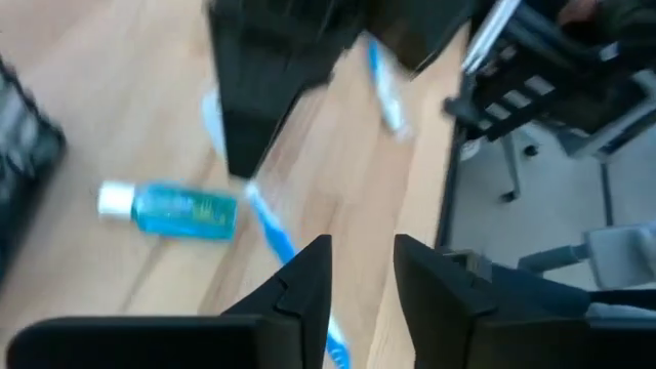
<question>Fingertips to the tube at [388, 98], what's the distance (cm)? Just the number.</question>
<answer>29.0</answer>
